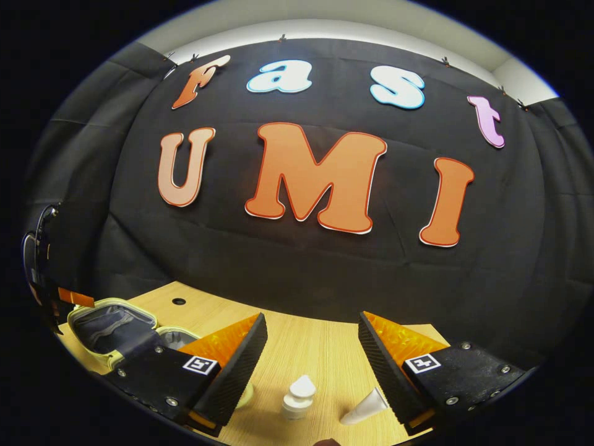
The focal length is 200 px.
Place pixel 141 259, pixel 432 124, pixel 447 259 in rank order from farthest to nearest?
pixel 141 259 → pixel 447 259 → pixel 432 124

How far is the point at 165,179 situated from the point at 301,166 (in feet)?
1.76

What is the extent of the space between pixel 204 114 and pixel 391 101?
64.9 cm

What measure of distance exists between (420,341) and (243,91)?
2.689ft

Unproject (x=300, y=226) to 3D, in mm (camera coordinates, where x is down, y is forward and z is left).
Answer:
(11, 565, -10)

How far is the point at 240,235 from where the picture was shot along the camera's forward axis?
1.990ft

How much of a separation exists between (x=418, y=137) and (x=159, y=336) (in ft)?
3.07

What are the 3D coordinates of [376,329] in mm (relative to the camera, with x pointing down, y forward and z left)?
(80, 107, -52)

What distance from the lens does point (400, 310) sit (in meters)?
0.56

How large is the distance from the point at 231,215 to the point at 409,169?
55.5 centimetres

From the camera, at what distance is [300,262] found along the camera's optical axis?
1.933 ft

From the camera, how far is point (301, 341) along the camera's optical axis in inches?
19.73

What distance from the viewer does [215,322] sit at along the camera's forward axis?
531 millimetres

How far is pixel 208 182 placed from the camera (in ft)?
1.96

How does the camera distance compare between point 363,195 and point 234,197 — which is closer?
point 363,195

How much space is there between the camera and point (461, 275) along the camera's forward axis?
0.50m

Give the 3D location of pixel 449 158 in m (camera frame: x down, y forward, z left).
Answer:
(-0.234, 0.448, -0.465)

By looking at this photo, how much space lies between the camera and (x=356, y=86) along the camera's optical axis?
18.63 inches

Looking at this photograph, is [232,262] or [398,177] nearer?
[398,177]

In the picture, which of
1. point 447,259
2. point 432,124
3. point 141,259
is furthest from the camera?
point 141,259

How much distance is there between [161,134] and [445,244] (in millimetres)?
1185

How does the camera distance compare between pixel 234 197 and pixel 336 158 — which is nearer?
pixel 336 158

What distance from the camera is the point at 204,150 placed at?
578 millimetres
